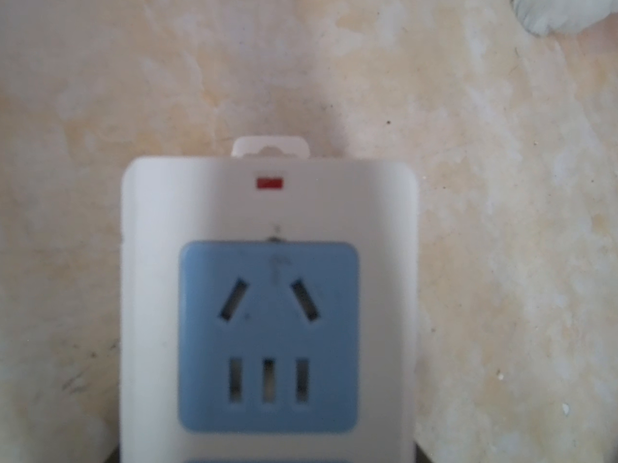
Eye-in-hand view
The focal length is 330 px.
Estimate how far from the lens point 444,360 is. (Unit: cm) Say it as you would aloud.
sixteen centimetres
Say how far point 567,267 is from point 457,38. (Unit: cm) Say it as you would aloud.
fourteen centimetres
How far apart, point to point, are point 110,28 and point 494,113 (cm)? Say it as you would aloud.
eighteen centimetres
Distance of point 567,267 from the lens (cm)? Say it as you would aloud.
twenty-one centimetres
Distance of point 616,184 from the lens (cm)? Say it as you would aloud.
twenty-five centimetres
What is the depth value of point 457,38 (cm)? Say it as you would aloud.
eighteen centimetres
